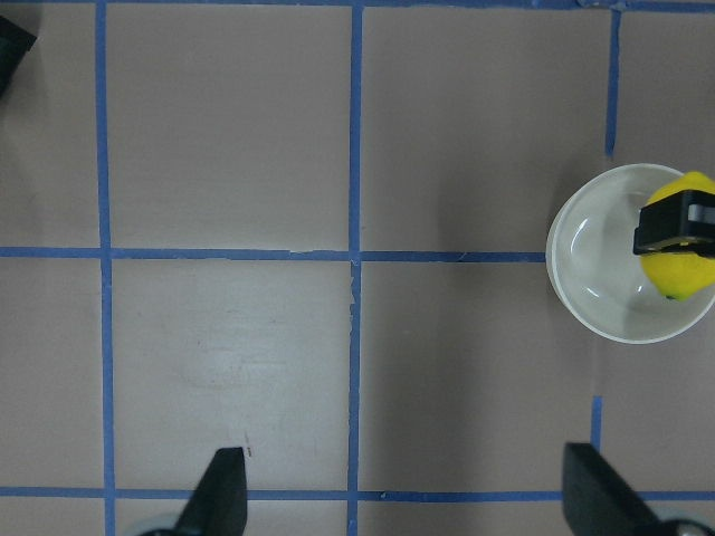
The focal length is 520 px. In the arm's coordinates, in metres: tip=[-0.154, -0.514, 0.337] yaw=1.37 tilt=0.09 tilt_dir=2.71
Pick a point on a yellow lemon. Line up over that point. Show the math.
Yellow lemon: at (678, 274)
Spot straight below the gripper: (369, 321)
Error right in the picture ≈ 0.232 m
Error up in the picture ≈ 0.045 m
Picture right, in the arm's axes = (cos(yaw), sin(yaw)) = (cos(1.37), sin(1.37)) = (0.199, 0.980)
Picture up, in the arm's axes = (-sin(yaw), cos(yaw)) = (-0.980, 0.199)
Move = error right × picture right + error up × picture up = 0.232 × (0.199, 0.980) + 0.045 × (-0.980, 0.199) = (0.002, 0.236) m
New position = tip + move = (-0.154, -0.514) + (0.002, 0.236) = (-0.152, -0.278) m
Length of the move = √(0.002² + 0.236²) = 0.236 m
Already lined up (within 0.02 m)? 0.236 ≥ 0.02, so no
